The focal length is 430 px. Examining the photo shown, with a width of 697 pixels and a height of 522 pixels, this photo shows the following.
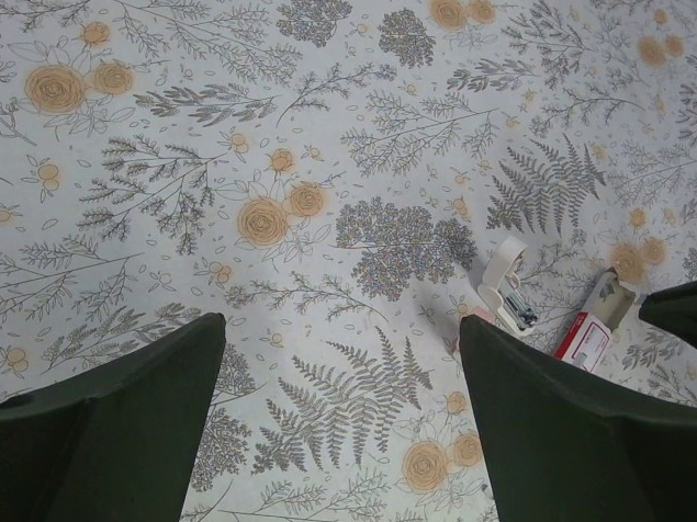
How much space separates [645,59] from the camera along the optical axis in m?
0.491

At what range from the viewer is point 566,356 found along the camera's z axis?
0.375 meters

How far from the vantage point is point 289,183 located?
0.355m

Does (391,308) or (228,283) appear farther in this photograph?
(391,308)

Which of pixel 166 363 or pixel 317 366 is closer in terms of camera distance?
pixel 166 363

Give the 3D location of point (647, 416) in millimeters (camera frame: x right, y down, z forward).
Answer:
(45, 23, 63)

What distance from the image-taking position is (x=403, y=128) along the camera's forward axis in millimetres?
392

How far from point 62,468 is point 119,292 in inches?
10.67

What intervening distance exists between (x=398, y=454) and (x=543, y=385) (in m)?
0.285

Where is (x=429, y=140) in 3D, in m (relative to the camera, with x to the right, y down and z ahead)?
(0.075, -0.111, 0.397)

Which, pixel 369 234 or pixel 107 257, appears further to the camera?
pixel 369 234

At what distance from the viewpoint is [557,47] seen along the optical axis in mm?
459

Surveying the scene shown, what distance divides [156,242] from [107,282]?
0.044 metres

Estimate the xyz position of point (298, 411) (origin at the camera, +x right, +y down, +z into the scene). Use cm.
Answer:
(-3.9, 11.6, 32.5)

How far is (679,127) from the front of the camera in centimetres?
48.7

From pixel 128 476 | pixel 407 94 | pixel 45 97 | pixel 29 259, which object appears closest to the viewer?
pixel 128 476

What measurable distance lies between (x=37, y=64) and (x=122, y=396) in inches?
13.80

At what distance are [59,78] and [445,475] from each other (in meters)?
0.434

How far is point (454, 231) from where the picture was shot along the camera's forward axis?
387mm

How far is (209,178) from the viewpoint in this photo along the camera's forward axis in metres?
0.339

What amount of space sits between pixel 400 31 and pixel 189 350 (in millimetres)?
393

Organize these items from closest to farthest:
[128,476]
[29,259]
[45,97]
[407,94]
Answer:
[128,476] → [29,259] → [45,97] → [407,94]

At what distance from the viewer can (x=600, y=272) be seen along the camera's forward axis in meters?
0.422
